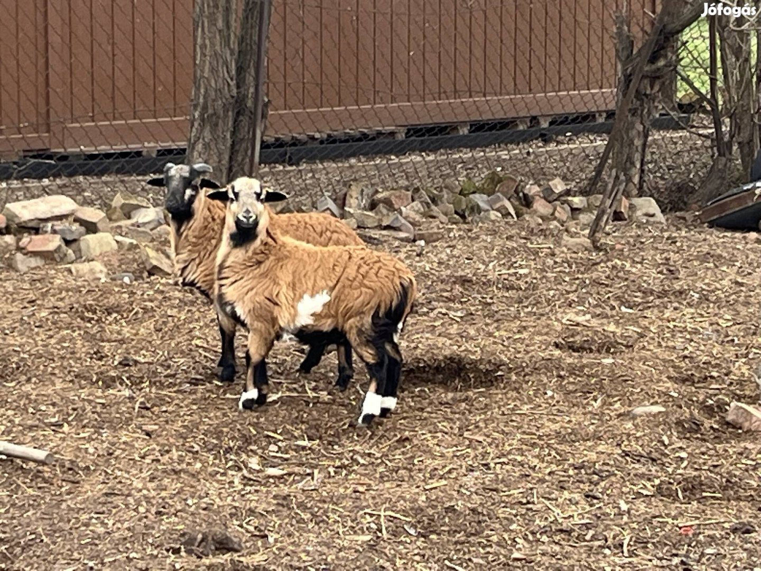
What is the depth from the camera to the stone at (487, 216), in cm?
1025.0
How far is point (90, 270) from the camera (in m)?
8.461
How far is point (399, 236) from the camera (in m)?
9.523
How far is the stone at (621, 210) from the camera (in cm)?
1046.1
